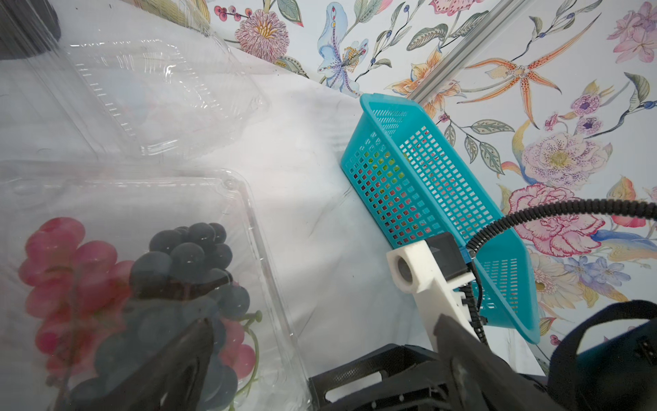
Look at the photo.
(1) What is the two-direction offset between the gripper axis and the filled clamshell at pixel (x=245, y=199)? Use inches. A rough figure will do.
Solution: Move the gripper 3 in to the left and 1 in down.
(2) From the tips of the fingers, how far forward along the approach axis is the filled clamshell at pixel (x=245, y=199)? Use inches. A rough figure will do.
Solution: Approximately 6 in.
